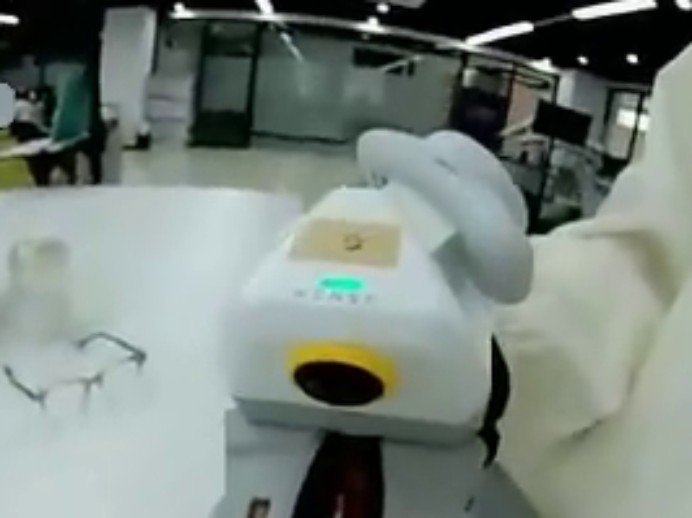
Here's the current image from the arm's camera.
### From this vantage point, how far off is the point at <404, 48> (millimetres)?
6164 mm

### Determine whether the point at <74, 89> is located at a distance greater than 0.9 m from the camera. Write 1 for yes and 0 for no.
1

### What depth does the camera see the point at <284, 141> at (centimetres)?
609.5 cm

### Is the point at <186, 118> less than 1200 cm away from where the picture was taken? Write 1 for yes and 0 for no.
1

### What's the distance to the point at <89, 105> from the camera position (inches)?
66.6 in

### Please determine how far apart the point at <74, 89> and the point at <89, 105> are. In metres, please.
0.081 m

